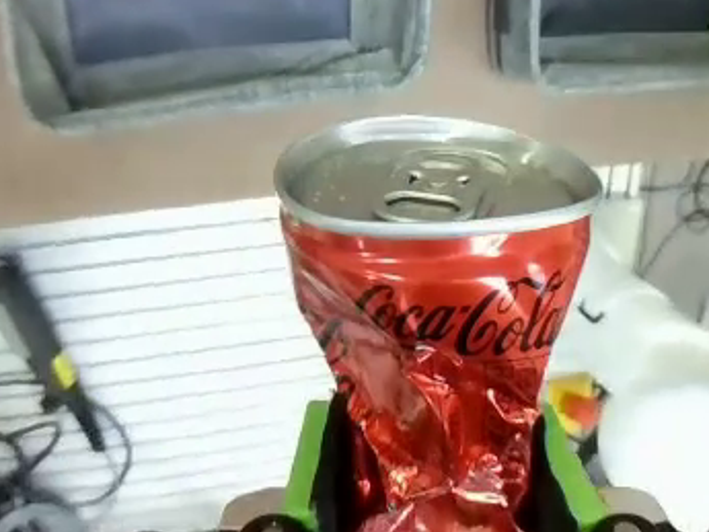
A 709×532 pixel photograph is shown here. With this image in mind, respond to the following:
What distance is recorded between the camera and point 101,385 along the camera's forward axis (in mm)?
807

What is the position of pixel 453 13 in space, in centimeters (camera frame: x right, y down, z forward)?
(7.9, -20.5, 57.7)

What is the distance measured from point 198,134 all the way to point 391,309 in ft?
1.566

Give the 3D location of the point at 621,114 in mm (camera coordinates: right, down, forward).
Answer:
(250, -143, 661)

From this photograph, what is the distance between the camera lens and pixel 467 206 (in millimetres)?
126

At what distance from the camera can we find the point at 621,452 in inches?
22.57

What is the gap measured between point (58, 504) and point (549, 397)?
0.635 meters

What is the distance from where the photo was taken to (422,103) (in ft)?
1.991

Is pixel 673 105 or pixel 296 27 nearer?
pixel 296 27

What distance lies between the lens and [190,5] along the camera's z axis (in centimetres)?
51.7

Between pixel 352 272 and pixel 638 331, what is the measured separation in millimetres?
628

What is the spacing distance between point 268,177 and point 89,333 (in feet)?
1.042

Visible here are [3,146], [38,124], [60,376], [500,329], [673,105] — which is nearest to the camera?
[500,329]

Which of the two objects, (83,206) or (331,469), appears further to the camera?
(83,206)

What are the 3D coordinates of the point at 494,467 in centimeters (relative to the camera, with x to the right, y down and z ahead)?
(2.5, 3.6, 12.9)

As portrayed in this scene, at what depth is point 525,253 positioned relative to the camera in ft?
0.379

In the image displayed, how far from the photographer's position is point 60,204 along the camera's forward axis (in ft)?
1.839

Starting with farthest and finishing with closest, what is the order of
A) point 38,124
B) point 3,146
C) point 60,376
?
point 60,376
point 3,146
point 38,124

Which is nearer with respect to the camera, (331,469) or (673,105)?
(331,469)

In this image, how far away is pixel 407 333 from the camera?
0.397ft

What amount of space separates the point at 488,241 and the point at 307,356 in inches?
30.01

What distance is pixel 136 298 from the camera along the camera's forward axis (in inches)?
30.36

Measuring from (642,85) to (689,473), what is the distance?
31.5 centimetres
